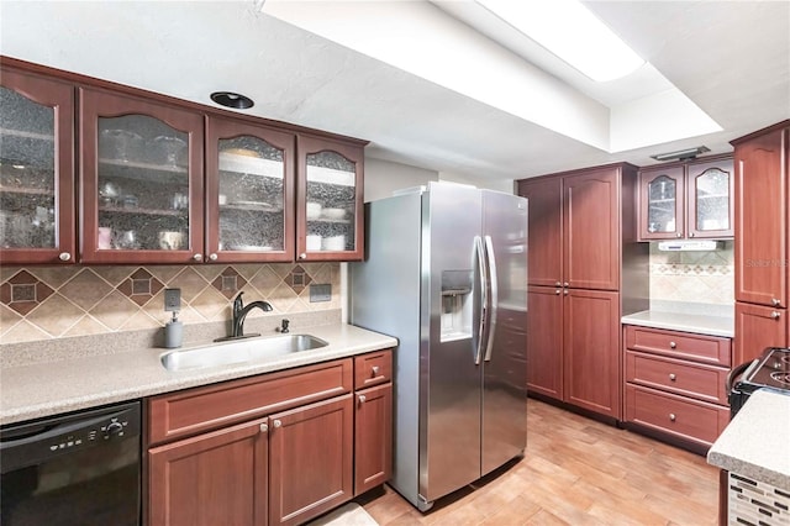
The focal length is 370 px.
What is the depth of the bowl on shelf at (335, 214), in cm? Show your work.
Edges: (322, 212), (346, 214)
Physical span ≈ 15.0 cm
Apparent span = √((346 − 322)² + (214 − 212)²) = 24 px
Depth = focal length × physical span / apparent span = 370 × 15.0 / 24 = 231.2 cm
